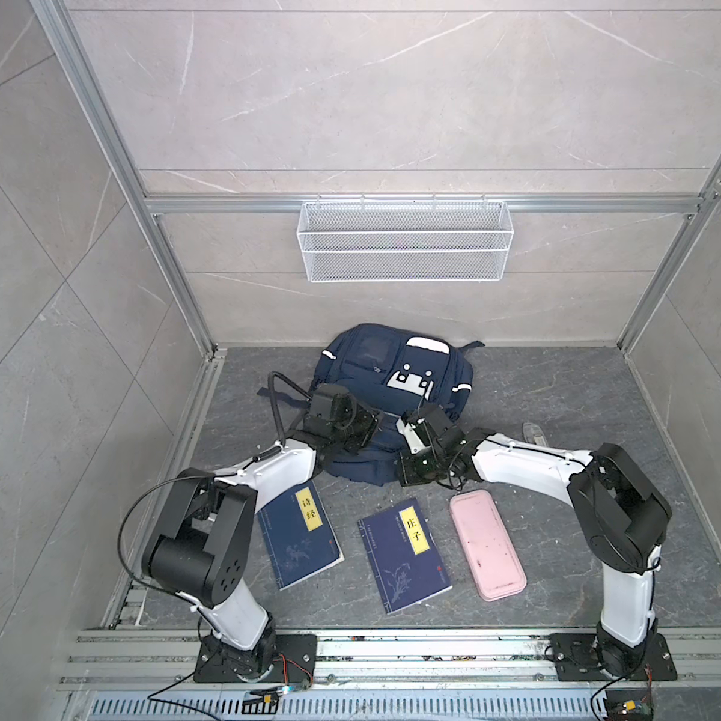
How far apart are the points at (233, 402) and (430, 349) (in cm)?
52.4
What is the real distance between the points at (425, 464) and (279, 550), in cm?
34.2
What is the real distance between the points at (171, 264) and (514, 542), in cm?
98.5
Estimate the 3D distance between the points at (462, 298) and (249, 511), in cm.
83.9
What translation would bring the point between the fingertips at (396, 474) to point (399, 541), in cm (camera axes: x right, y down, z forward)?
0.6, 12.0, -5.6
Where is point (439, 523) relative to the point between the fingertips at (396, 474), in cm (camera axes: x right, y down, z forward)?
8.8, 9.7, -2.0
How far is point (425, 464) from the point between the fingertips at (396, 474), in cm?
14.2
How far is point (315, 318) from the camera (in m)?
1.20
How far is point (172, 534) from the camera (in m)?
0.47
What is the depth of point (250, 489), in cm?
49.6
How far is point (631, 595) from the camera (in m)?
0.57
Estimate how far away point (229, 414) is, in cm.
108.4
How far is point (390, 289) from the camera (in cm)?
113.5
